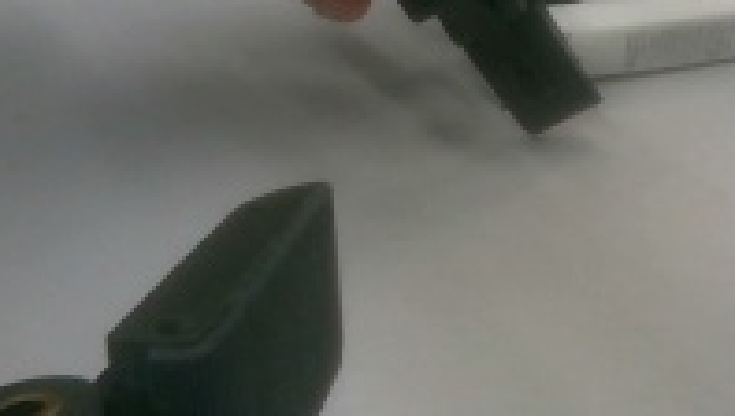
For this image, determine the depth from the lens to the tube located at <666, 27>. about 24.1 cm
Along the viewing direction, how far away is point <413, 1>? about 18.7 cm
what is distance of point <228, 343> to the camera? about 7.3 cm
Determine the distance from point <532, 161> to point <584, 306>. about 5.5 cm
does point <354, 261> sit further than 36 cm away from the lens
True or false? false
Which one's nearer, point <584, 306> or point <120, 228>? point <584, 306>
